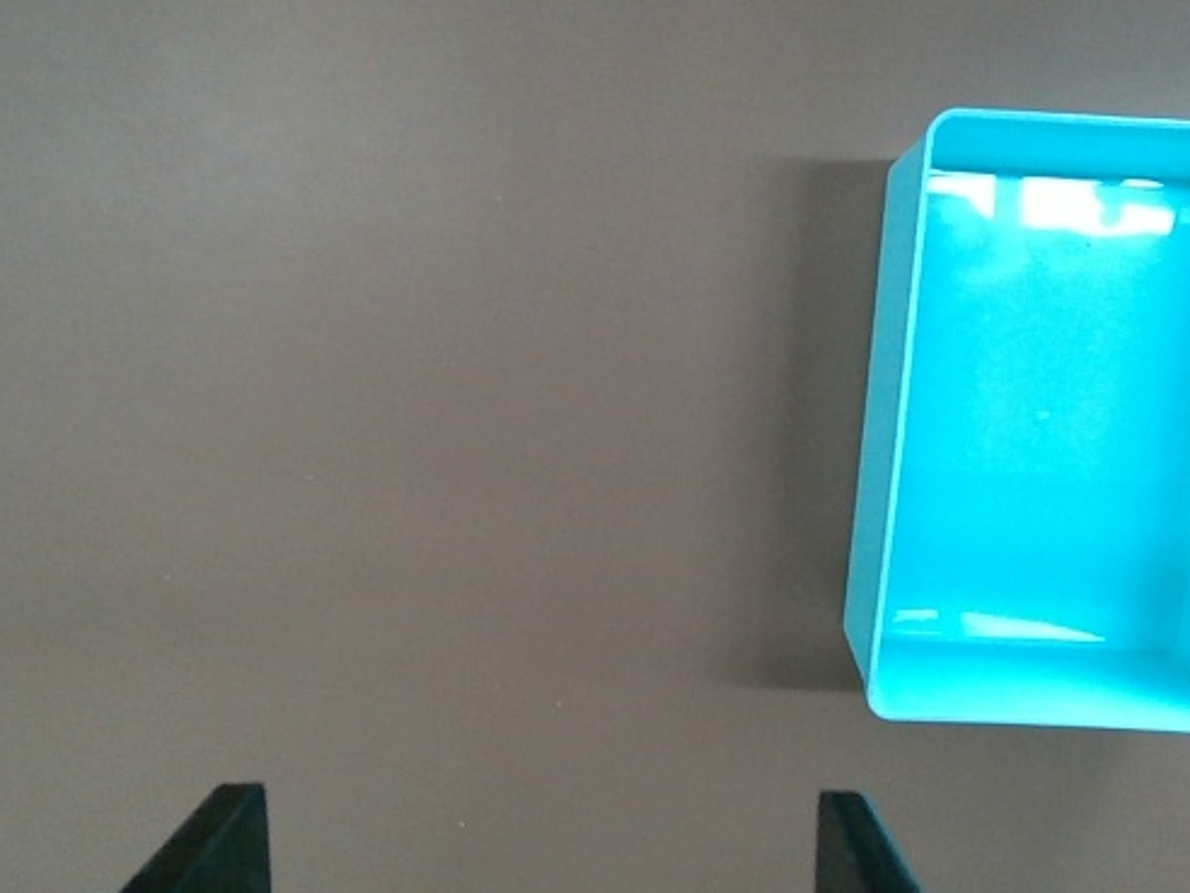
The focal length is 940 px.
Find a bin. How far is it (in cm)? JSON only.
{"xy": [1104, 422], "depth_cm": 57.6}
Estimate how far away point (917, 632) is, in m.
0.603
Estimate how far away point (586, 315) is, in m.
0.573
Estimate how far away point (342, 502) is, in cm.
59.6
